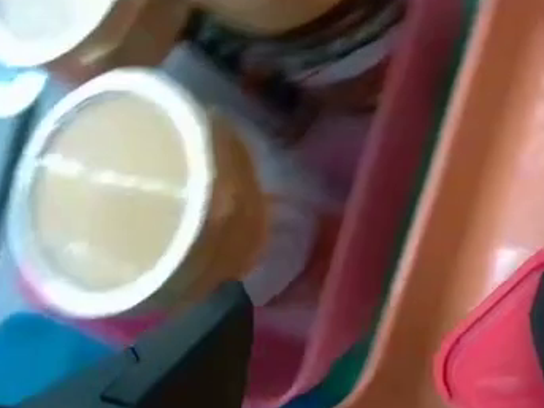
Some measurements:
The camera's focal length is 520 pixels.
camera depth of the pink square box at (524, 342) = 0.11 meters.
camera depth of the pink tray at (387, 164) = 0.15 meters.
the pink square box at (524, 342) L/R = Right.
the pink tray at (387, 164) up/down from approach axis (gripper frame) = Up 0.02 meters.
